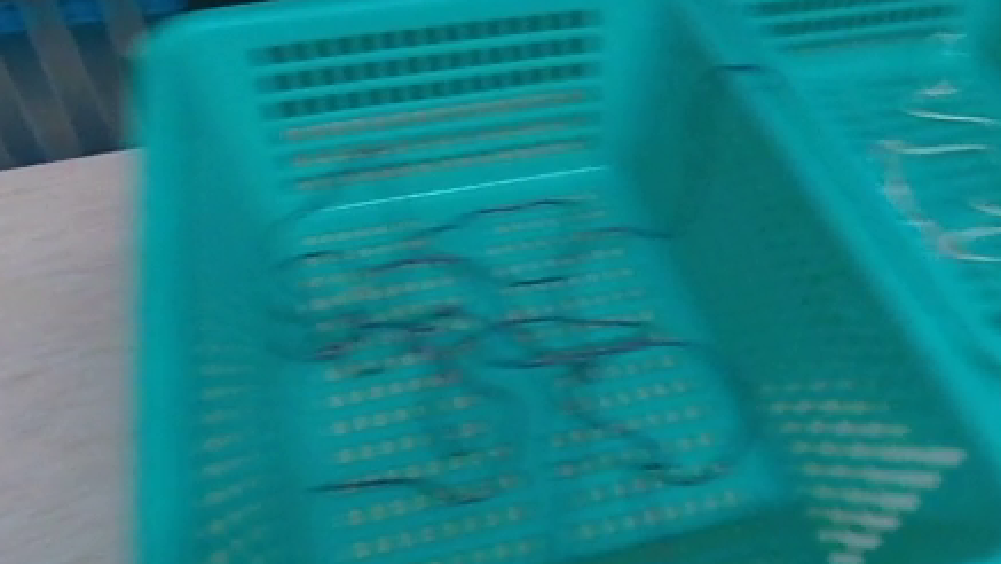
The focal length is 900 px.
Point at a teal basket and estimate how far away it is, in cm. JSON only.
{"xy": [546, 434], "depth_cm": 39.0}
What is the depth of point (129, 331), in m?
0.42
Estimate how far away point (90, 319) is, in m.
0.43
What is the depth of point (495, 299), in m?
0.44
